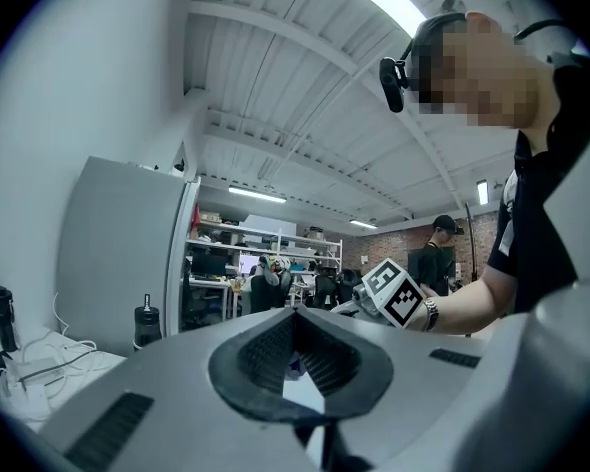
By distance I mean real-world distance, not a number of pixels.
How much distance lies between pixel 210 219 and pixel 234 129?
5.881 ft

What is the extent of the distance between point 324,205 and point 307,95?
10.374 ft

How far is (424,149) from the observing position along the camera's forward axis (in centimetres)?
149.7

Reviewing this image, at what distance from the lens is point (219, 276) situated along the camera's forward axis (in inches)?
103.42

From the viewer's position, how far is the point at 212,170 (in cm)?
283.3

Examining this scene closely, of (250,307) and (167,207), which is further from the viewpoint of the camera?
(250,307)

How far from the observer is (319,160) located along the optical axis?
243.6 cm

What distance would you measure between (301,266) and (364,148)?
287.2cm

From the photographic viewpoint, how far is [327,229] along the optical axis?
4.78m

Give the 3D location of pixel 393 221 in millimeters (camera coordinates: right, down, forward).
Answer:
(3299, -485, 4549)

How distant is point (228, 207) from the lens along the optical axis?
3.64 metres

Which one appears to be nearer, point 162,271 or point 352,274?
point 162,271

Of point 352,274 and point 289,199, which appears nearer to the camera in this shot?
point 352,274

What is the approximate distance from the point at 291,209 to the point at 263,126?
2620 millimetres

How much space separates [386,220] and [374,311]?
537.9cm

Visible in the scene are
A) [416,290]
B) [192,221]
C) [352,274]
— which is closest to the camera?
[416,290]

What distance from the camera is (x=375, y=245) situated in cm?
497.1

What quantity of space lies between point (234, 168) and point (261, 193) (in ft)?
2.54

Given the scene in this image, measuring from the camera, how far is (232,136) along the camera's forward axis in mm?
1811

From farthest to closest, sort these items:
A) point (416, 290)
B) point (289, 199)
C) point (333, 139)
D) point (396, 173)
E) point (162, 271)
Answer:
1. point (289, 199)
2. point (396, 173)
3. point (333, 139)
4. point (162, 271)
5. point (416, 290)

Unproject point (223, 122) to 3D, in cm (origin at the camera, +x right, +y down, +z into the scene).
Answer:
(-98.2, -157.1, 167.6)

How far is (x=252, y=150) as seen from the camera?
6.592 feet

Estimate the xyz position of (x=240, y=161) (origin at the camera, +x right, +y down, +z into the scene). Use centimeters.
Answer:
(-101.6, -139.6, 256.5)
